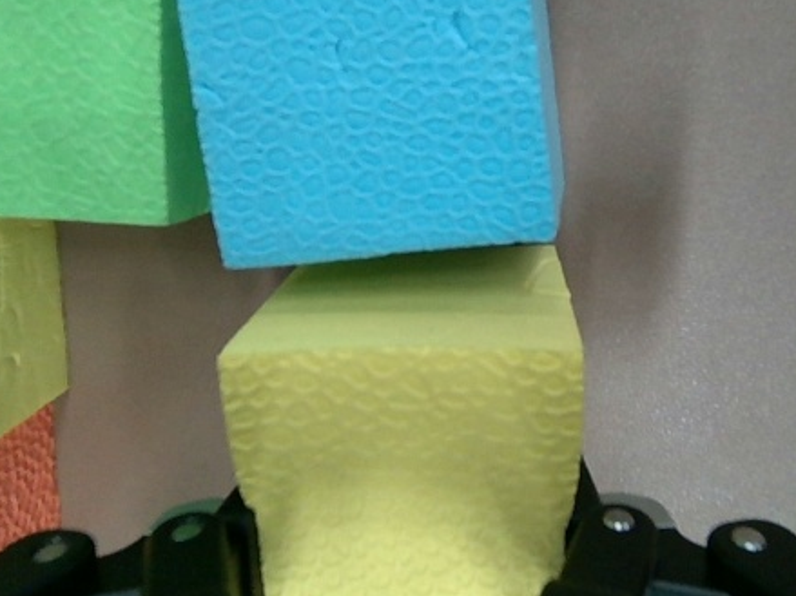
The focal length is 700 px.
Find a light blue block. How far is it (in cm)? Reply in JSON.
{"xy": [368, 49], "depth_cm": 11.3}
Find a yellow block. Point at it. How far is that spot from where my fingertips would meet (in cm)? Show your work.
Where the fingertips would meet: pixel (425, 452), depth ≈ 16.4 cm
Yellow block: pixel (401, 392), depth ≈ 10.9 cm
Forward = object depth - fingertip depth = 10.9 - 16.4 = -5.5 cm
Right of the fingertips ≈ 0.0 cm
Down from the fingertips ≈ -2.9 cm
Straight-line distance = sqrt(forward^2 + right^2 + down^2) = sqrt((-5.5)^2 + 0.0^2 + (-2.9)^2) = 6.2 cm
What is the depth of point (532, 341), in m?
0.110
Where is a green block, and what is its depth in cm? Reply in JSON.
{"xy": [38, 80], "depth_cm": 12.1}
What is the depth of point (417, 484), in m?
0.112
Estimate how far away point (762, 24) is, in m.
0.162
